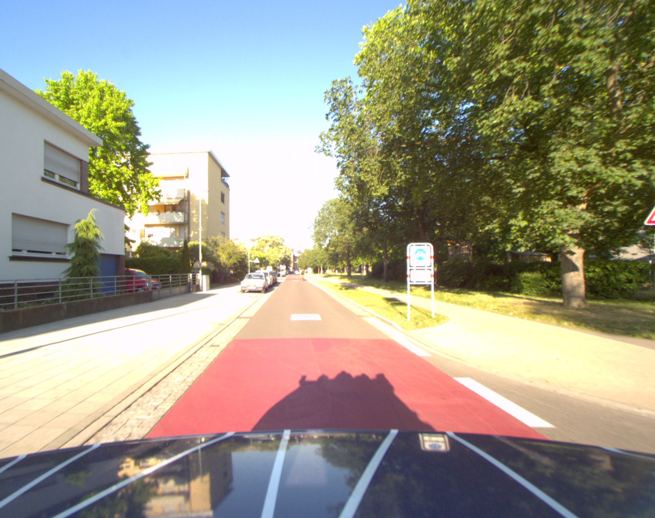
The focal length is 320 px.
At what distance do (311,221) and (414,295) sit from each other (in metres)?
32.0

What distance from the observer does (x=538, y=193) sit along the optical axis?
9.67 m

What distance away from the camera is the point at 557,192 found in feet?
32.8

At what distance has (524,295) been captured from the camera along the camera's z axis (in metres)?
15.1

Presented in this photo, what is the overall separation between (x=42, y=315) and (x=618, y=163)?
15660 millimetres

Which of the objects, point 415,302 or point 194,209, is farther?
point 194,209

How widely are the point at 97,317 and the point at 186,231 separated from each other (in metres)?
27.8

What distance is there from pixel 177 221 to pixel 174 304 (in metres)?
23.4

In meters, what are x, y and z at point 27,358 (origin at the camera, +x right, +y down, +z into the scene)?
(-5.49, 1.81, 5.03)

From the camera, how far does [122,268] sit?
16261mm

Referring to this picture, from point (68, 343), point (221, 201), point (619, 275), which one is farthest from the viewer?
point (221, 201)

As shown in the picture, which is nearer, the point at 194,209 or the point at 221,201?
the point at 194,209

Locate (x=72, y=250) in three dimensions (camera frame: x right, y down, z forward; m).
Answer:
(-9.57, -0.31, 10.65)

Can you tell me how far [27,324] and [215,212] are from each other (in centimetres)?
3271

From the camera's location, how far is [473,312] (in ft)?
37.6

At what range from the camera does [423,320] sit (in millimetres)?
10063

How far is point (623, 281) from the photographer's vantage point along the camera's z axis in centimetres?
1236

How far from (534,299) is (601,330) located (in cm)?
578

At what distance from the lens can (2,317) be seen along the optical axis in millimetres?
6323

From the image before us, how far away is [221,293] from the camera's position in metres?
20.2

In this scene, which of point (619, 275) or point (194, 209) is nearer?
point (619, 275)

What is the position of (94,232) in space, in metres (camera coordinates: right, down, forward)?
(-9.04, -1.03, 11.14)

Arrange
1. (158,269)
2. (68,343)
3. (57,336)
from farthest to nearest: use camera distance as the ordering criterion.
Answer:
(158,269) → (57,336) → (68,343)
